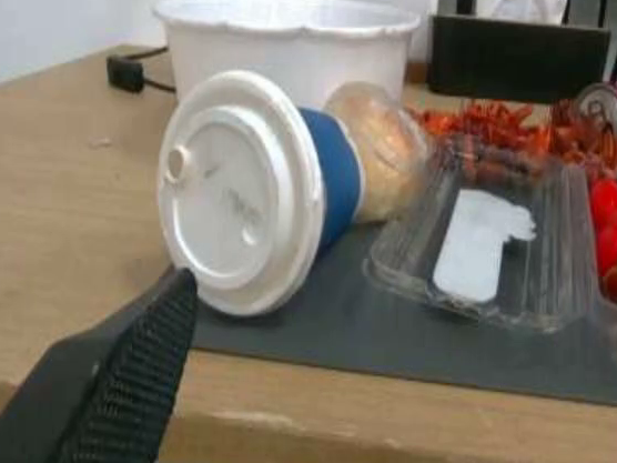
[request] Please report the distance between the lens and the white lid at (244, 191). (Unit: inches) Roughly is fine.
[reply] Looks like 10in.
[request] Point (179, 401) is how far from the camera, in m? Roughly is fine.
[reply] 0.22m from the camera.
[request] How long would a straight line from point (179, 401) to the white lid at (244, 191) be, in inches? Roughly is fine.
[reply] Just about 3in.
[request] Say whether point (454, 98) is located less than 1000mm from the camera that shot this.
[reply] yep
